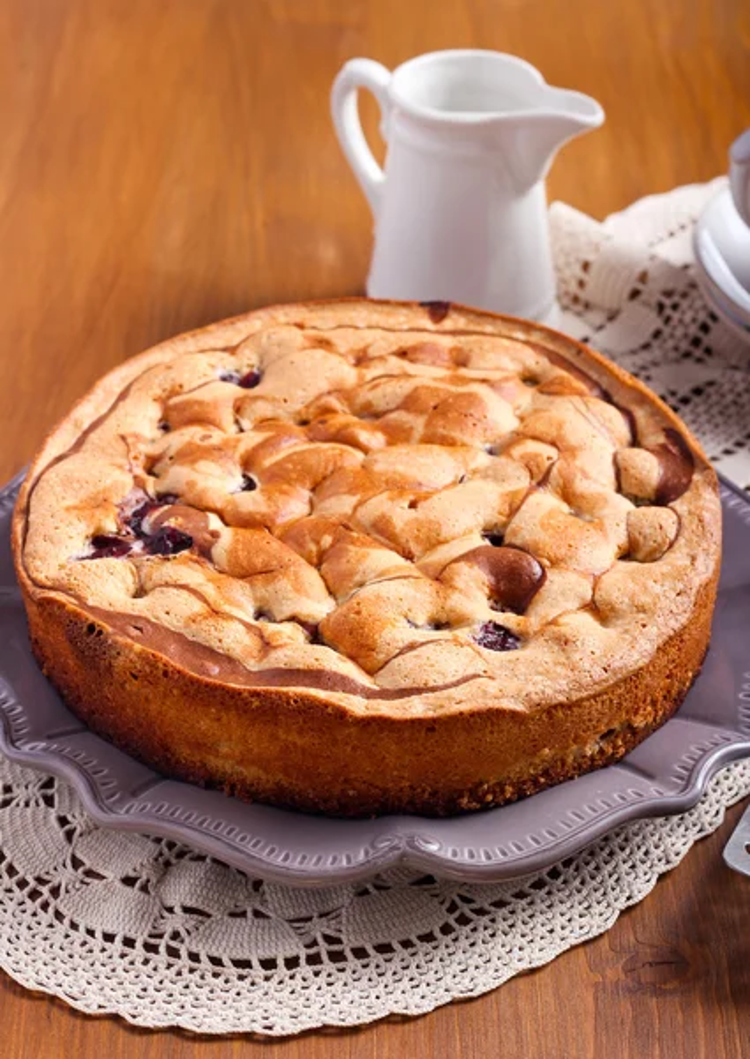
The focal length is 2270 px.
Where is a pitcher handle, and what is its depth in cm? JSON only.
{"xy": [353, 124], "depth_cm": 96.7}
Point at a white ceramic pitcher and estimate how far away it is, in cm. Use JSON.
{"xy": [459, 177], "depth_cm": 91.2}
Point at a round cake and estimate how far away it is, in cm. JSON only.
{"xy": [369, 560], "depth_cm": 76.0}
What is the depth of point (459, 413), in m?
0.82
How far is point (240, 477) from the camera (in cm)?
80.3
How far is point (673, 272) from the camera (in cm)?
97.3
